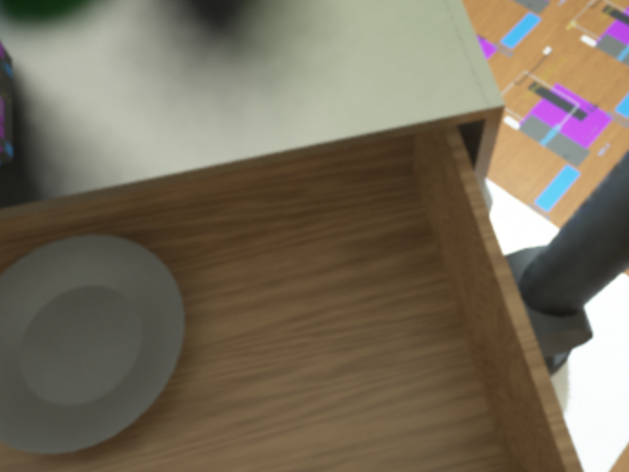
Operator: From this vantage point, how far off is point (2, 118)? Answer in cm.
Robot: It's about 36.4 cm away.
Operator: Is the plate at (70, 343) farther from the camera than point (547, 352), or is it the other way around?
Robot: It would be point (547, 352).
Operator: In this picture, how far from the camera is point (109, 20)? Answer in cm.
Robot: 40.5 cm from the camera.
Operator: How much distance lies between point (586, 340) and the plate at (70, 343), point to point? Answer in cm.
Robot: Just about 49.2 cm.
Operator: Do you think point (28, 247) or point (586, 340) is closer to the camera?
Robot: Looks like point (28, 247).
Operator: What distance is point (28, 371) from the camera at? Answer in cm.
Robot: I'd say 48.9 cm.
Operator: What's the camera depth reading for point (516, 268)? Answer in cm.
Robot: Maybe 71.7 cm.
